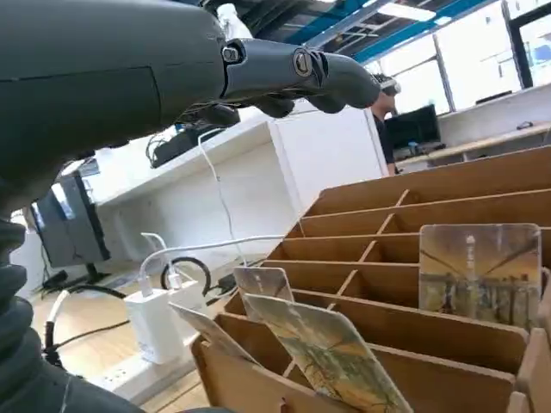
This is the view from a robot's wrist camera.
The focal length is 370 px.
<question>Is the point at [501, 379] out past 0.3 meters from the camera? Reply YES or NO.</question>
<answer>NO</answer>
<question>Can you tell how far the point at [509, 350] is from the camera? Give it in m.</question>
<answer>From the lens, the point at [509, 350] is about 0.135 meters away.</answer>
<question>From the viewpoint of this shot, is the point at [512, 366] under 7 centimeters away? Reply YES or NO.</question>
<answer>NO</answer>
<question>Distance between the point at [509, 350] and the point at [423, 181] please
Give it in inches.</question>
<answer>A straight line from the point at [509, 350] to the point at [423, 181] would be 5.3 inches long.</answer>
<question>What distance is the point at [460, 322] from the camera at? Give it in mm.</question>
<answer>The camera is separated from the point at [460, 322] by 149 millimeters.</answer>
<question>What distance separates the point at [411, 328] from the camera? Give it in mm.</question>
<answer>From the viewpoint of this photo, the point at [411, 328] is 169 millimeters away.</answer>
